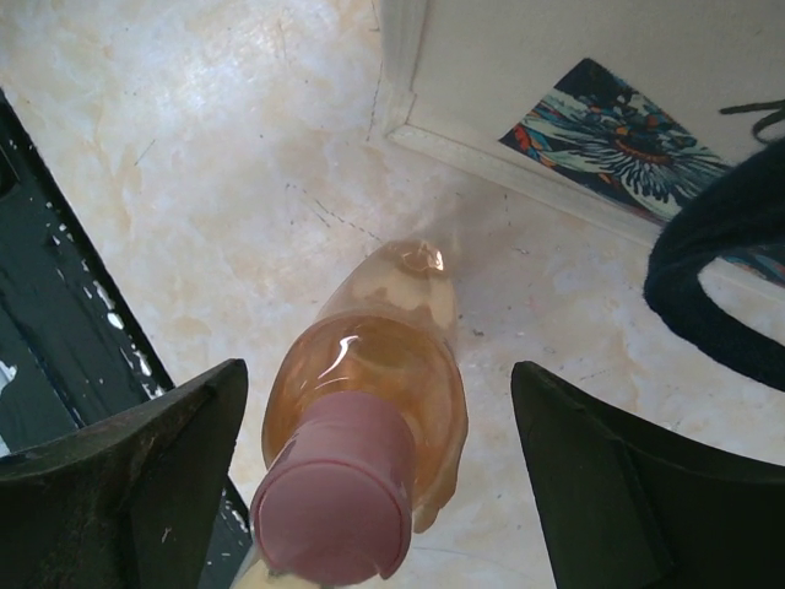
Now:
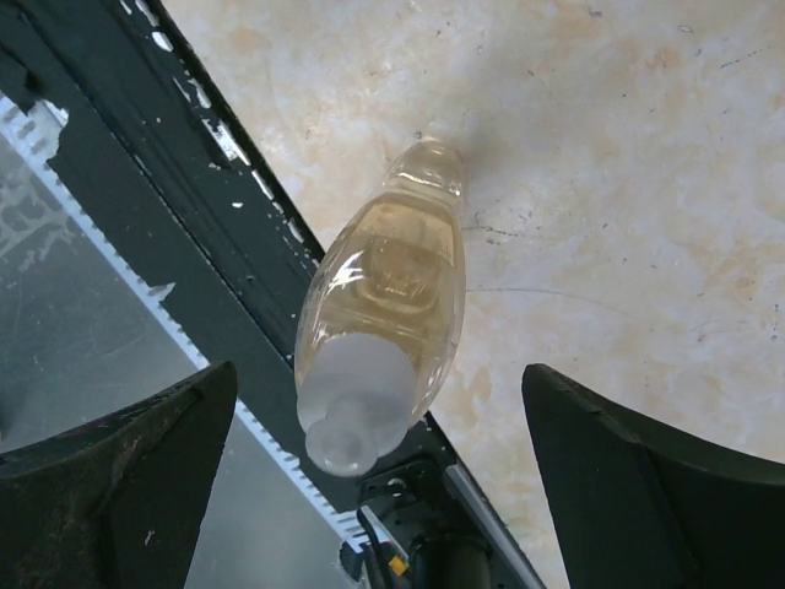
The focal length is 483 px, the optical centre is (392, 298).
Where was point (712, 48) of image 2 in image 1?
[570, 365]
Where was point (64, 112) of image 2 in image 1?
[13, 369]
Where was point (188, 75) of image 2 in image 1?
[134, 348]
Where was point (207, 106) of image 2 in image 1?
[148, 373]
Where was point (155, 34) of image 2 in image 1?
[109, 315]
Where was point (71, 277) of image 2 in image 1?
out of view
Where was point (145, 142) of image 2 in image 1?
[85, 399]
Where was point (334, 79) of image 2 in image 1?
[263, 362]
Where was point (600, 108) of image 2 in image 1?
[487, 402]
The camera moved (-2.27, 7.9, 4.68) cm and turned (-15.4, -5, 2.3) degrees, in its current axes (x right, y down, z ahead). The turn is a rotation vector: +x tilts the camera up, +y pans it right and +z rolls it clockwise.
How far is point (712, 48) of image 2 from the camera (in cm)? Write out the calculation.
In image 1: (570, 365)
Lens distortion: small
With the camera's turn undone = (570, 365) rotated by (15.4, 5, -2.3) degrees = (620, 226)
Shift in y = 226 − 48 = 178 px
Pixels from centre = 226 − 298 = -72 px
Depth = (focal length × move down − pixels from centre × move ahead) ÷ shift = (483 × 7.9 − (-72) × 4.68) ÷ 178 = (3815.7 − (-336.96)) ÷ 178 = 4152.66 ÷ 178 = 23.3 cm
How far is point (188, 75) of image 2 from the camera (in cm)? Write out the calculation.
In image 1: (134, 348)
Lens distortion: small
With the camera's turn undone = (134, 348) rotated by (15.4, 5, -2.3) degrees = (184, 227)
Shift in y = 227 − 75 = 152 px
Pixels from centre = 227 − 298 = -71 px
Depth = (focal length × move down − pixels from centre × move ahead) ÷ shift = (483 × 7.9 − (-71) × 4.68) ÷ 152 = (3815.7 − (-332.28)) ÷ 152 = 4147.98 ÷ 152 = 27.3 cm
